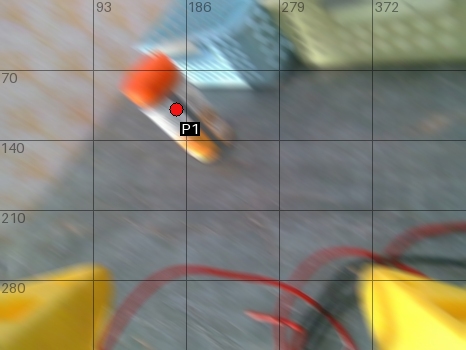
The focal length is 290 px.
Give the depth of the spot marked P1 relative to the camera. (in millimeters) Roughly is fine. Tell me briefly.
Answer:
Estimated at 259 millimeters.
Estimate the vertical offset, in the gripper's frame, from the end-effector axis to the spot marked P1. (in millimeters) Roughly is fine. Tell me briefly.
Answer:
Looks like 11 millimeters up.
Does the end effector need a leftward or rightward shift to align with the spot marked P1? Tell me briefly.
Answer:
For the spot marked P1, it's left.
